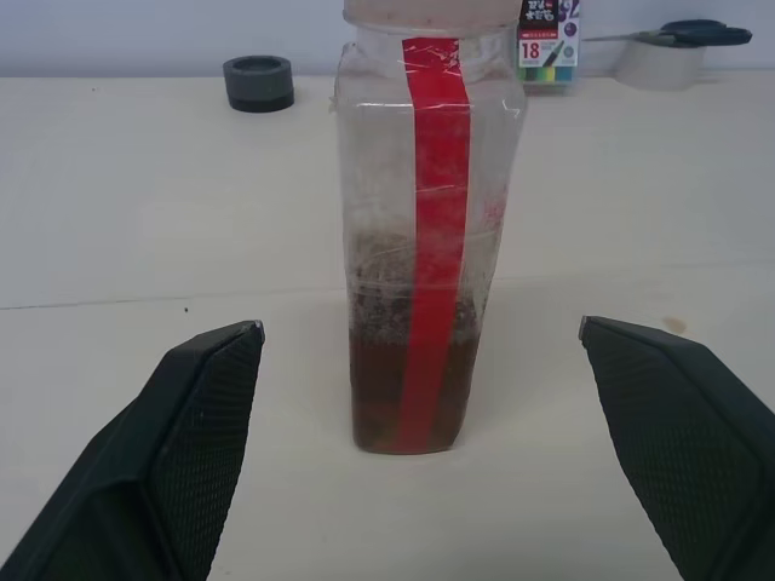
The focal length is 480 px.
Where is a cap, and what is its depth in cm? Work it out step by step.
Position in the image: (259, 81)
Endpoints: (226, 87), (292, 80)
Apparent span = √((292 − 226)² + (87 − 80)²) = 66 px
Real span ≈ 6.2 cm
Distance = focal length × real span / apparent span = 480 × 6.2 / 66 = 45.1 cm
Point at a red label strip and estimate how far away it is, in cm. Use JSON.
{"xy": [437, 87], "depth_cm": 10.9}
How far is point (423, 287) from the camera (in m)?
0.14
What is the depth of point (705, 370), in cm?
7.0
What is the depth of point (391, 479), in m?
0.17
